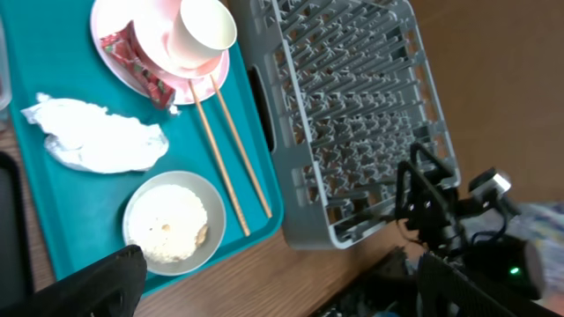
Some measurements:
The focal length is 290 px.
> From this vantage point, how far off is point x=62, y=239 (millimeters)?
Around 302 mm.
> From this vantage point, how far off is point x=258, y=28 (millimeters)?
Around 463 mm.
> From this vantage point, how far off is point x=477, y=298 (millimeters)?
Around 68 mm.
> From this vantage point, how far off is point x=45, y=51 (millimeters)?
Around 326 mm.
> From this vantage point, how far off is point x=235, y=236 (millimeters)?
Around 427 mm.
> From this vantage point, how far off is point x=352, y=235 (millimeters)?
Around 459 mm.
